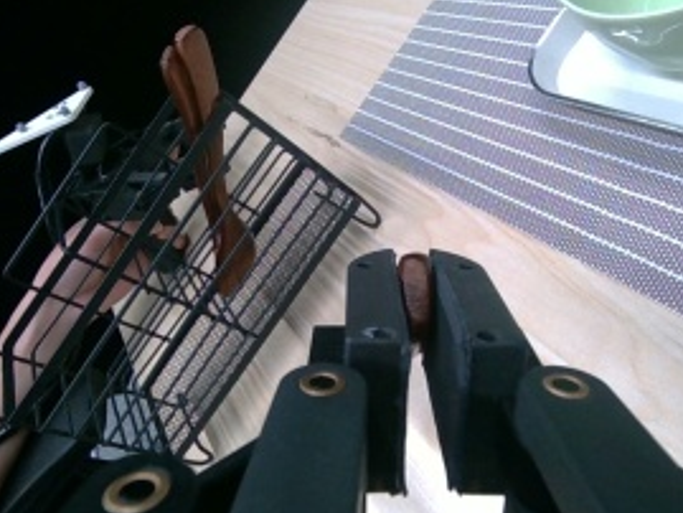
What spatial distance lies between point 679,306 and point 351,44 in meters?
0.351

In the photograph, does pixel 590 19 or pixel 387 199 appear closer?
pixel 590 19

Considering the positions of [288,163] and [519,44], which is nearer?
[519,44]

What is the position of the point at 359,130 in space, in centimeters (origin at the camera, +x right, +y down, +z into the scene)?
(1.4, -9.4, 41.0)

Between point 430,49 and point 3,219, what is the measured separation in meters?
1.029

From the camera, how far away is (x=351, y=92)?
0.440 m

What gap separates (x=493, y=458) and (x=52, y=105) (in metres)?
1.148

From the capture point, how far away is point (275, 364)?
0.365 meters

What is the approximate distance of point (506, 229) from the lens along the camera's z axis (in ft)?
0.933

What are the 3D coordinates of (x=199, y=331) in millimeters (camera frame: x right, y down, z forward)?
(-113, 60, 445)

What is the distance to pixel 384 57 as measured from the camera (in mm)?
428

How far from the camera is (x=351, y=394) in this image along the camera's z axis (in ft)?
0.221

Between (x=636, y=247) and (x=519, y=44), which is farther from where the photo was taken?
(x=519, y=44)

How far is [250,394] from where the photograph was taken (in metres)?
0.371

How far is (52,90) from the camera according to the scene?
101.6cm

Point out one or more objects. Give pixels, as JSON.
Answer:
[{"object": "basket", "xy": [186, 265]}, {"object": "spoon handle", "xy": [415, 293]}]

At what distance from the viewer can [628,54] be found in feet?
0.766

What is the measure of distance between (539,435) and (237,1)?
1.165 metres
